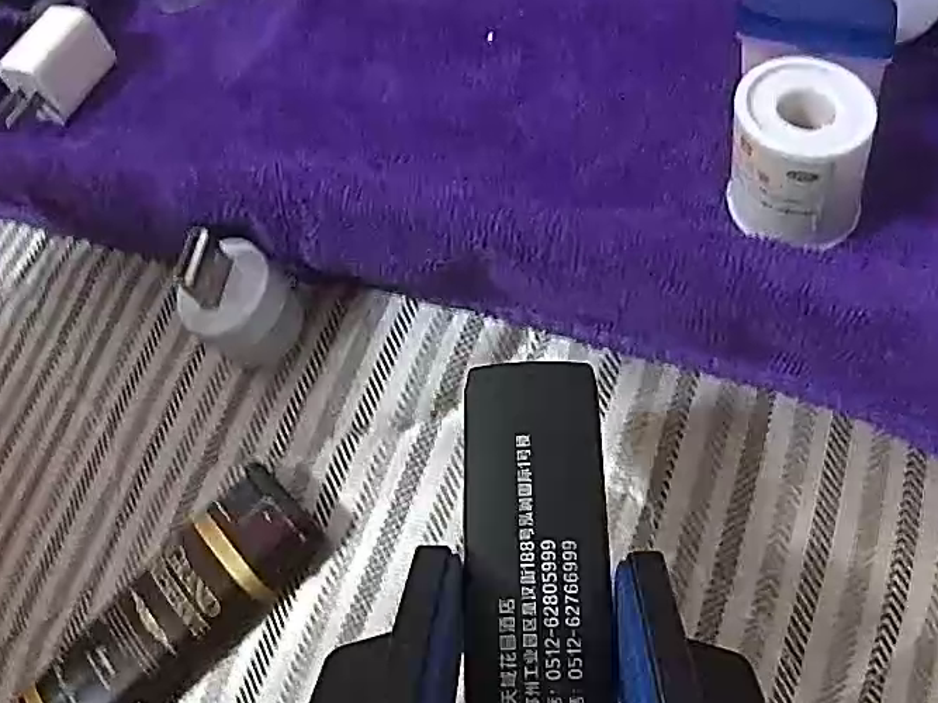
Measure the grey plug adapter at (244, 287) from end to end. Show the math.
True size: about 2.4 cm
Opposite edges: (213, 352), (263, 251)
Apparent size = sqrt((263 - 213)^2 + (352 - 251)^2) = 113 px
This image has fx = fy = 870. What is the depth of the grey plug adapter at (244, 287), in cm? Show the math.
Depth = focal length * true size / apparent size = 870 * 2.4 / 113 = 18.5 cm
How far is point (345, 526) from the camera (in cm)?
16.8
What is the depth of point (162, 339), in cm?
19.9
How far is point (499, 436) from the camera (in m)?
0.13
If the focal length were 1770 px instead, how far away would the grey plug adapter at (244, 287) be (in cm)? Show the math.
Depth = focal length * true size / apparent size = 1770 * 2.4 / 113 = 37.6 cm
